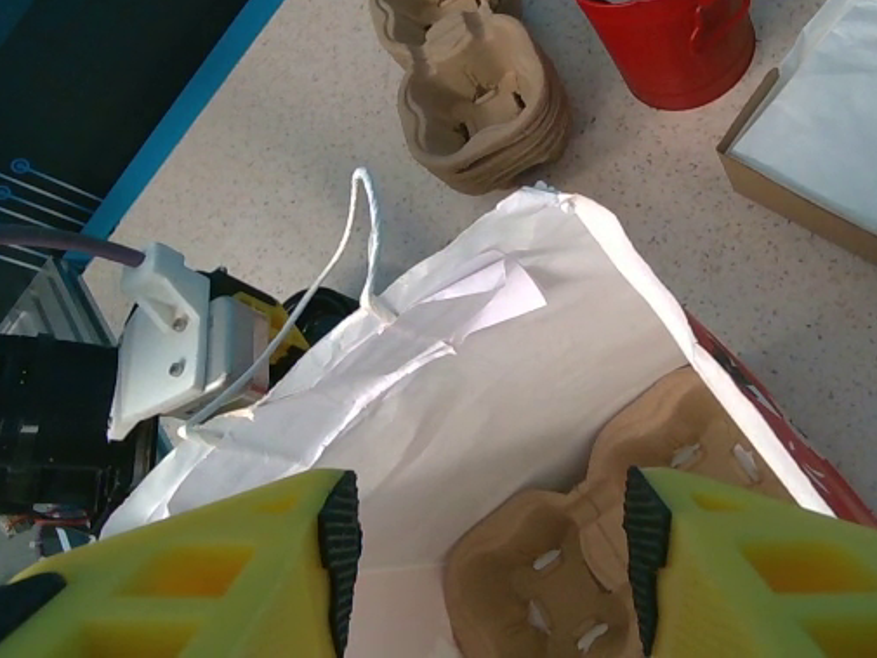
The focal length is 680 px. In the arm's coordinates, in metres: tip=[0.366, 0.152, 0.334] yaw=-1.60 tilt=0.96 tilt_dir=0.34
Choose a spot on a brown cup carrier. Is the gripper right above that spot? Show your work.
Brown cup carrier: pixel (537, 587)
Spot straight below the gripper: (771, 533)
Offset right in the picture: about -0.131 m
Offset up in the picture: about -0.028 m
Picture right, in the arm's axes = (cos(yaw), sin(yaw)) = (cos(-1.60), sin(-1.60)) = (-0.029, -1.000)
Picture up, in the arm's axes = (-sin(yaw), cos(yaw)) = (1.000, -0.029)
Move = offset right * picture right + offset up * picture up = -0.131 * (-0.029, -1.000) + (-0.028) * (1.000, -0.029) = (-0.024, 0.132) m
Goal = tip + move = (0.366, 0.152) + (-0.024, 0.132) = (0.342, 0.284) m
Length of the move = sqrt((-0.024)^2 + 0.132^2) = 0.134 m
Lined up (within 0.02 m)? 0.134 >= 0.02, so no
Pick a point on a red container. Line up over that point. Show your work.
Red container: pixel (679, 46)
Spot straight below the gripper: (771, 533)
Offset right in the picture: about 0.000 m
Offset up in the picture: about 0.266 m
Picture right, in the arm's axes = (cos(yaw), sin(yaw)) = (cos(-1.60), sin(-1.60)) = (-0.029, -1.000)
Picture up, in the arm's axes = (-sin(yaw), cos(yaw)) = (1.000, -0.029)
Move = offset right * picture right + offset up * picture up = 0.000 * (-0.029, -1.000) + 0.266 * (1.000, -0.029) = (0.266, -0.008) m
Goal = tip + move = (0.366, 0.152) + (0.266, -0.008) = (0.632, 0.144) m
Length of the move = sqrt(0.266^2 + (-0.008)^2) = 0.266 m
Lined up already (within 0.02 m)? 0.266 >= 0.02, so no
